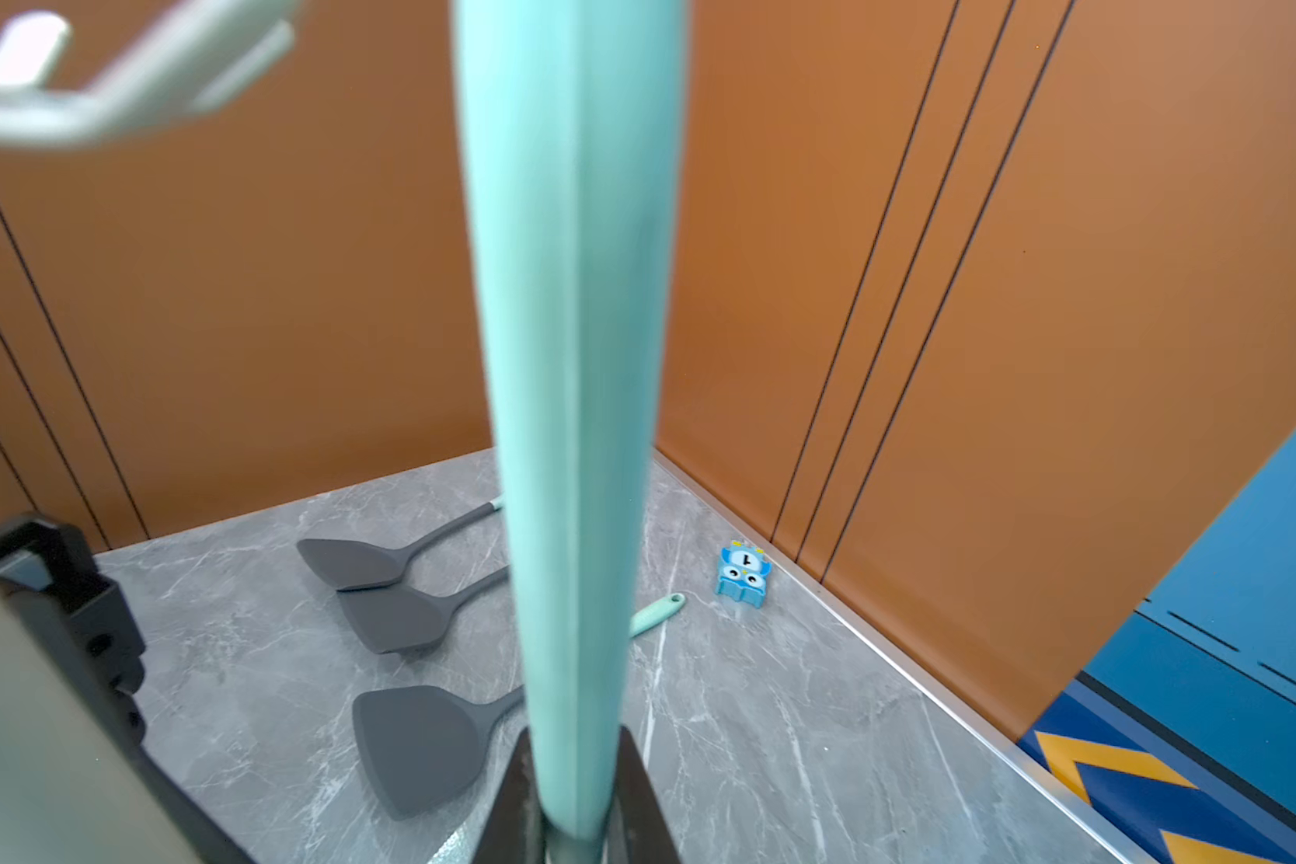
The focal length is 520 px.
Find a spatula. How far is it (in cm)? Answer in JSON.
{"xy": [423, 733], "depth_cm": 39.0}
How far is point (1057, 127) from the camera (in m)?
0.354
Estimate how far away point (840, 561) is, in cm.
57.6
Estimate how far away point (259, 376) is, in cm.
58.1
